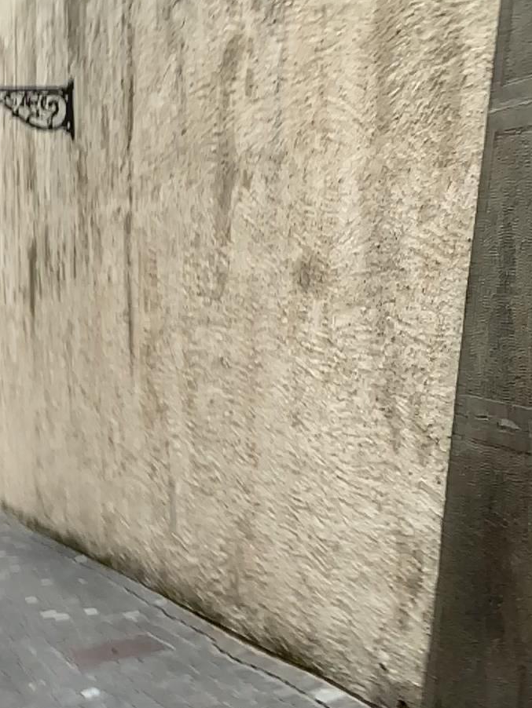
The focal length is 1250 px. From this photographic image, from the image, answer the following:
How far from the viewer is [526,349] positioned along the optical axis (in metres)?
3.48

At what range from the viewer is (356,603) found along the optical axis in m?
4.81

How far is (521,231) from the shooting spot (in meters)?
3.45

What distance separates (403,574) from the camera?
438 centimetres

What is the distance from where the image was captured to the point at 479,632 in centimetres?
395

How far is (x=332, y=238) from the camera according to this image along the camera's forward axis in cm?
485

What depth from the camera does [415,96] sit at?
4.13 m

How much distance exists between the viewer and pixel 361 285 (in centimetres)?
462

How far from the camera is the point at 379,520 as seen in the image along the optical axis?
14.9 feet
